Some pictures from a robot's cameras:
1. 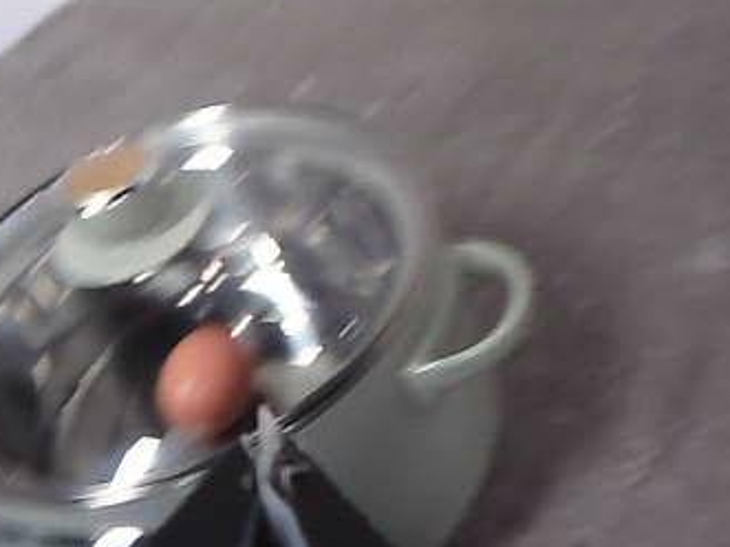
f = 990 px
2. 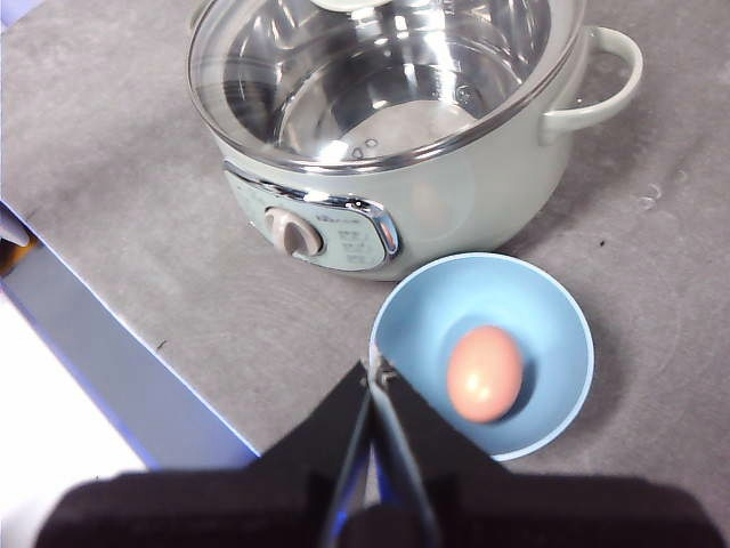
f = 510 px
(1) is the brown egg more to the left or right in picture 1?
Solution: left
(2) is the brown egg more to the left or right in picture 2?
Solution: right
